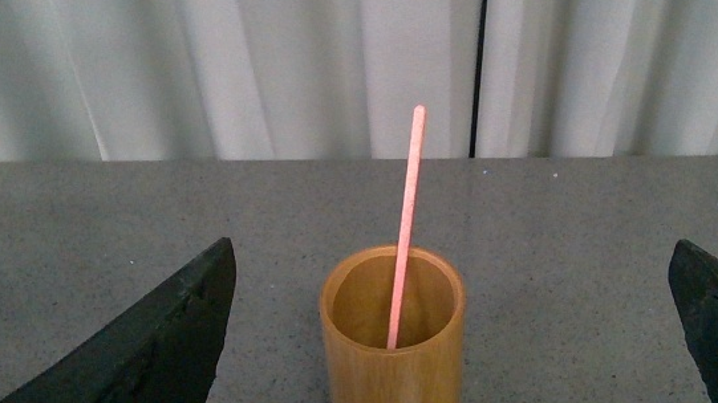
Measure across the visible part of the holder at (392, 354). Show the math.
True span: about 7.3 cm
Edges: (325, 345), (461, 345)
Apparent span = 461 - 325 = 136 px
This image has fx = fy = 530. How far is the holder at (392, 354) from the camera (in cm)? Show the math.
Distance from the camera = focal length * true span / apparent span = 530 * 7.3 / 136 = 28.4 cm
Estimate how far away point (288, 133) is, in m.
0.66
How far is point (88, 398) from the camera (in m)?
0.06
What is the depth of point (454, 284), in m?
0.30
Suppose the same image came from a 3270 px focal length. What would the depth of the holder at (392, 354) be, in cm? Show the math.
Distance from the camera = focal length * true span / apparent span = 3270 * 7.3 / 136 = 175.5 cm
